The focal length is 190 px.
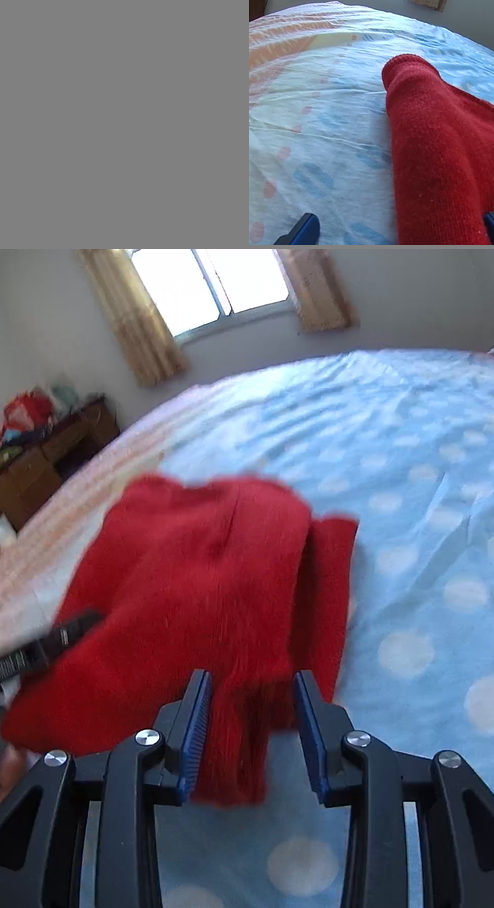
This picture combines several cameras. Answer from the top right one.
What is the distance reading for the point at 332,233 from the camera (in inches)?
3.95

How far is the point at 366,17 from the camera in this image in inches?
27.43

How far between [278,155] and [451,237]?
13.0 centimetres

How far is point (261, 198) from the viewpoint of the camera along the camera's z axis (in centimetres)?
10.5

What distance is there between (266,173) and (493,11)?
233.4 centimetres

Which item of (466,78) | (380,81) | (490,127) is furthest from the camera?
(466,78)

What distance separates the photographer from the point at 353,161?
146mm

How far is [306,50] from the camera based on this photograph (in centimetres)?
30.6

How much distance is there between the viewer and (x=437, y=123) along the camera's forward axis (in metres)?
0.117

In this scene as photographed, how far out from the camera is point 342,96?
215mm

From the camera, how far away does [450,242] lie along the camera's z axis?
0.067m

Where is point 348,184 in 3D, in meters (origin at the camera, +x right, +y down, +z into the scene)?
(-0.017, 0.042, 0.129)

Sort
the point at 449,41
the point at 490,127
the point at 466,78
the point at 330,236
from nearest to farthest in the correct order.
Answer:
the point at 330,236, the point at 490,127, the point at 466,78, the point at 449,41

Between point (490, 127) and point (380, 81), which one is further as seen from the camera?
point (380, 81)

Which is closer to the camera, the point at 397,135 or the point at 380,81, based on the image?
the point at 397,135

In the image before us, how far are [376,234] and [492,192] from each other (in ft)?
0.264

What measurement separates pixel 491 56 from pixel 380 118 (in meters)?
0.938

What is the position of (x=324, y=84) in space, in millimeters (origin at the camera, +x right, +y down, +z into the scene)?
(-58, -47, 229)

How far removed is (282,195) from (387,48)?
0.357 metres

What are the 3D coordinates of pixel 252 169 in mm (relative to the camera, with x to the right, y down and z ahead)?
(-89, 29, 121)

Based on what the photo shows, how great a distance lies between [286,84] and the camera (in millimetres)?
216

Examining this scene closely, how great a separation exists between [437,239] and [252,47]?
0.345 meters

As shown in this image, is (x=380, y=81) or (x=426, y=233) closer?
(x=426, y=233)
